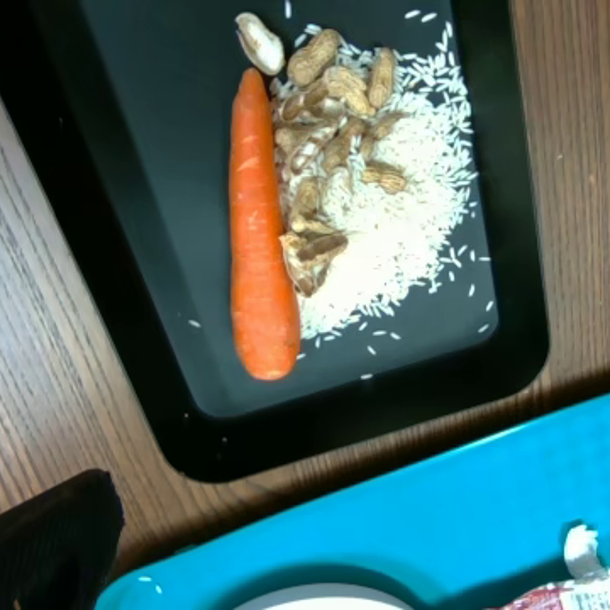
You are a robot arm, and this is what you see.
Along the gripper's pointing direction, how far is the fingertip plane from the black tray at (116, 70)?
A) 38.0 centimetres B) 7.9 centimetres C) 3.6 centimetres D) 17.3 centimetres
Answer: D)
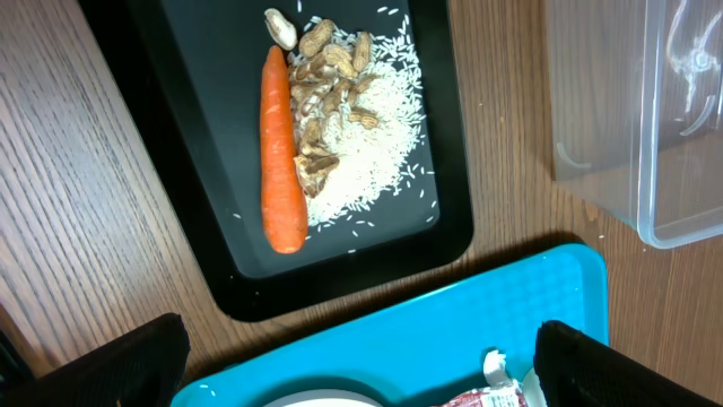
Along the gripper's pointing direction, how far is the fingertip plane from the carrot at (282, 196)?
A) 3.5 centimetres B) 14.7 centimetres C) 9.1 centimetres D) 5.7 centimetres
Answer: B)
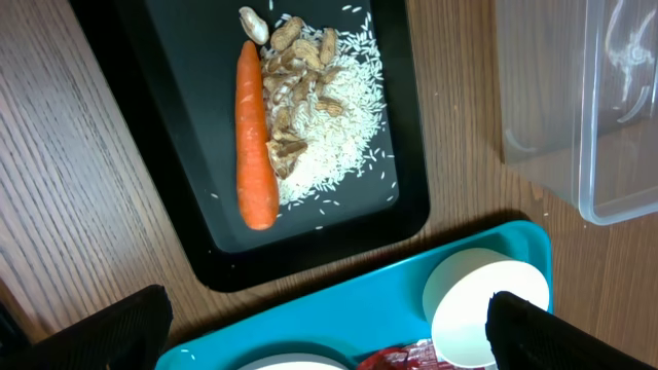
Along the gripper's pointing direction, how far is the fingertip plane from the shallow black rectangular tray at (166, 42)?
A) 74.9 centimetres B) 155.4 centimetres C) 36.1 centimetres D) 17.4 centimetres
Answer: D)
